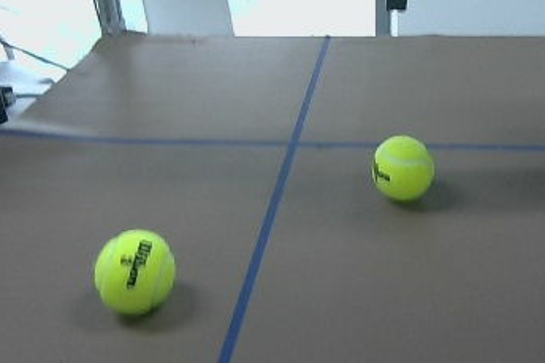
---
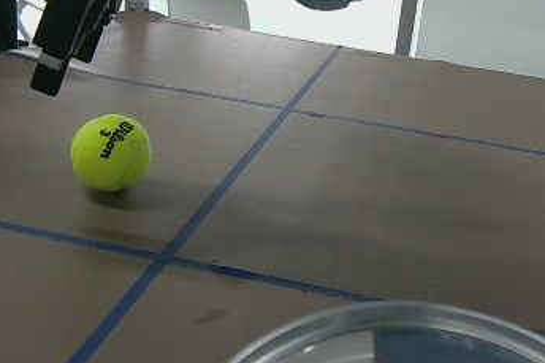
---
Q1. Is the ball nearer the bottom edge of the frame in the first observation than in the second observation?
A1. yes

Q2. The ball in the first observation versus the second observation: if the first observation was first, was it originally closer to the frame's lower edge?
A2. yes

